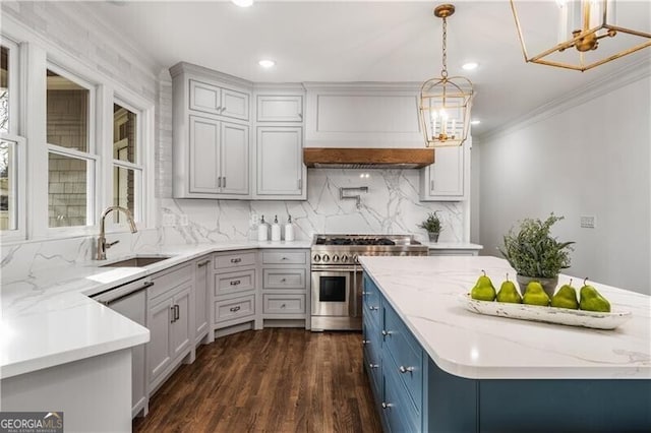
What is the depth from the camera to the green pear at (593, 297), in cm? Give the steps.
Opposite edges: (583, 281), (611, 311)
Actual span across the view ≈ 12.2 cm
Apparent span = √((611 - 583)² + (311 - 281)²) = 41 px
Focal length ≈ 360 px
Depth = focal length · actual span / apparent span = 360 · 12.2 / 41 = 107.1 cm
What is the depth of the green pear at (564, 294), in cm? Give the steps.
Opposite edges: (570, 280), (570, 309)
Actual span across the view ≈ 9.0 cm
Apparent span = 309 - 280 = 29 px
Depth = focal length · actual span / apparent span = 360 · 9.0 / 29 = 111.7 cm
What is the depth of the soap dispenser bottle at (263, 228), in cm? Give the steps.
Opposite edges: (263, 214), (263, 241)
Actual span across the view ≈ 29.8 cm
Apparent span = 241 - 214 = 27 px
Depth = focal length · actual span / apparent span = 360 · 29.8 / 27 = 397.3 cm
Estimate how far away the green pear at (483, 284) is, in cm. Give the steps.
Opposite edges: (483, 270), (483, 301)
Actual span across the view ≈ 10.5 cm
Apparent span = 301 - 270 = 31 px
Depth = focal length · actual span / apparent span = 360 · 10.5 / 31 = 121.9 cm
